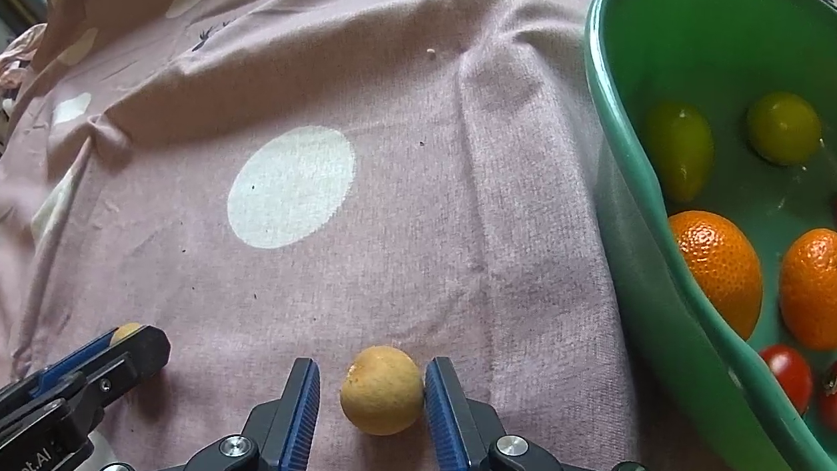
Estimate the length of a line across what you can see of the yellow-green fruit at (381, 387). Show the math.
Physical size ≈ 2.7 cm
Edges: (381, 346), (381, 435)
Size in the image = 435 − 346 = 89 px
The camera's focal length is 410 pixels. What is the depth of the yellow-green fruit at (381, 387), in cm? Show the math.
Depth = focal length × physical size ÷ size in the image = 410 × 2.7 ÷ 89 = 12.4 cm
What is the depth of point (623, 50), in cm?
10.7
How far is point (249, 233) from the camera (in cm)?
18.7
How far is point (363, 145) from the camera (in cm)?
18.8
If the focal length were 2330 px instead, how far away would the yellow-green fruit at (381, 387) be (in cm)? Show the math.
Depth = focal length × physical size ÷ size in the image = 2330 × 2.7 ÷ 89 = 70.7 cm
